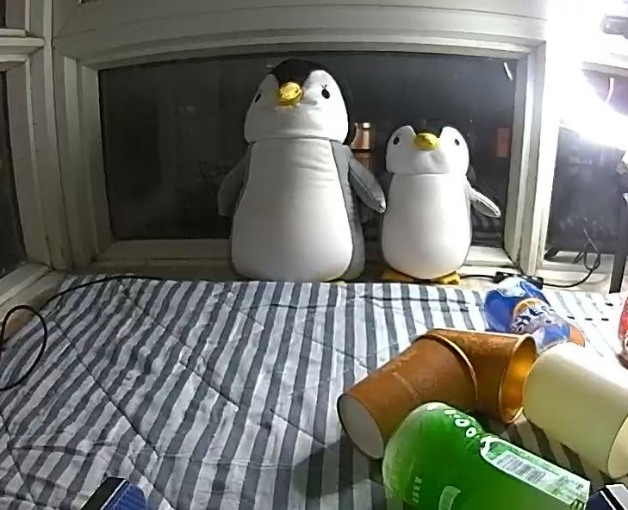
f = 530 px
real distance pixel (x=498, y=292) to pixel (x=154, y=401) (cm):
35
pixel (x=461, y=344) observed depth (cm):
40
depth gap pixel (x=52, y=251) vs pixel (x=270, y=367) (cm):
30
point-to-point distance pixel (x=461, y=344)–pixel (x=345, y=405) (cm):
11
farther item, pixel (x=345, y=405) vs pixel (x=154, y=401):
pixel (x=154, y=401)
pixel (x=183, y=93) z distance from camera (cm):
78
